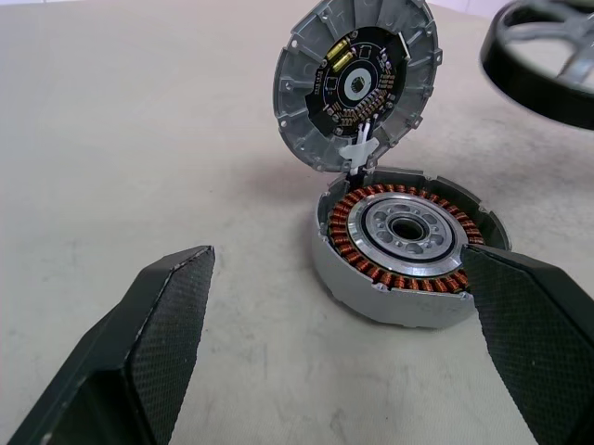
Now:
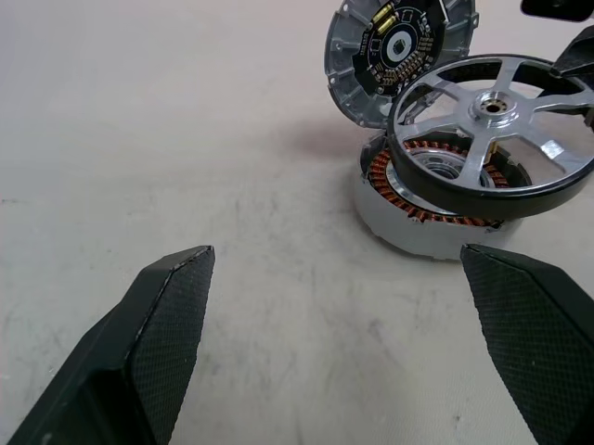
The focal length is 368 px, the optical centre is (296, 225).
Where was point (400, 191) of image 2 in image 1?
[363, 247]
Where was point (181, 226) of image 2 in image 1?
[108, 295]
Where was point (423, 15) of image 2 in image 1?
[383, 51]
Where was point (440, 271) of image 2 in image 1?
[411, 339]
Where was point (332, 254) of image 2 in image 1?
[288, 324]
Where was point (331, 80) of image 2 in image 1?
[282, 123]
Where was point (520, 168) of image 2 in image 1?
[492, 216]
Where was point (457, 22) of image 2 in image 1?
[419, 59]
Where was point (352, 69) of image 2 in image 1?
[305, 110]
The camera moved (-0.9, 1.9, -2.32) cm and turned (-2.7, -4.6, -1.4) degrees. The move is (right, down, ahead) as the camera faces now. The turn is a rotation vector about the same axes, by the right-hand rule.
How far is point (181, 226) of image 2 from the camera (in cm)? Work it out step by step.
In image 1: (108, 295)
Lens distortion: small
With the camera's turn undone = (108, 295) rotated by (2.7, 4.6, 1.4) degrees = (144, 271)
Disparity in y = 271 - 226 = 45 px
Pixels from centre = 271 - 225 = 46 px
Depth = (focal length × move down - pixels from centre × move ahead) / disparity = (368 × 1.9 - 46 × (-2.32)) / 45 = (699.2 - (-106.72)) / 45 = 805.92 / 45 = 17.9 cm
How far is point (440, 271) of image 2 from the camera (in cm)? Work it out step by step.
In image 1: (411, 339)
Lens distortion: small
With the camera's turn undone = (411, 339) rotated by (2.7, 4.6, 1.4) degrees = (440, 326)
Disparity in y = 326 - 271 = 55 px
Pixels from centre = 326 - 225 = 101 px
Depth = (focal length × move down - pixels from centre × move ahead) / disparity = (368 × 1.9 - 101 × (-2.32)) / 55 = (699.2 - (-234.32)) / 55 = 933.52 / 55 = 17.0 cm
